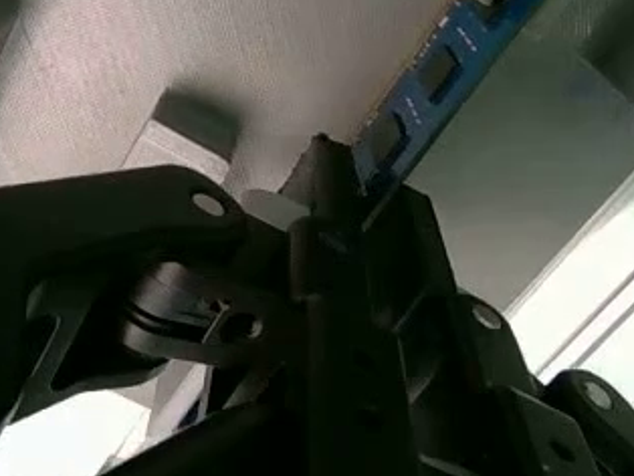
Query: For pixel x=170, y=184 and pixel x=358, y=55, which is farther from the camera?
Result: Pixel x=358, y=55.
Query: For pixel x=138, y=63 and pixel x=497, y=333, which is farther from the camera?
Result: Pixel x=138, y=63.
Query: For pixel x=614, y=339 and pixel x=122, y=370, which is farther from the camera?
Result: Pixel x=614, y=339.
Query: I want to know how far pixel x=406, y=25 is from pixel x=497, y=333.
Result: 6.1 centimeters.
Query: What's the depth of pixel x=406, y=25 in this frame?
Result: 14.9 centimeters.
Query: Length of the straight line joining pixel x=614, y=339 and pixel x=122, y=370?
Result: 12.7 centimeters.
